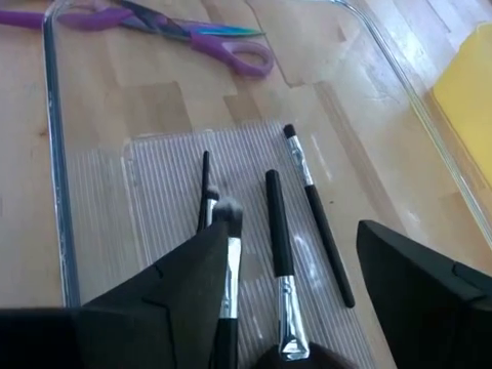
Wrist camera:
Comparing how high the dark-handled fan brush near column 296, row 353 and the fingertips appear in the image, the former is lower.
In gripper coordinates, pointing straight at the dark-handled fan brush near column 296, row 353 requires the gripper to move down.
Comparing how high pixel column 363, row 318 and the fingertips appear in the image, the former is lower.
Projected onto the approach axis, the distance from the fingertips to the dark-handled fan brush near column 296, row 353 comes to 44 mm.
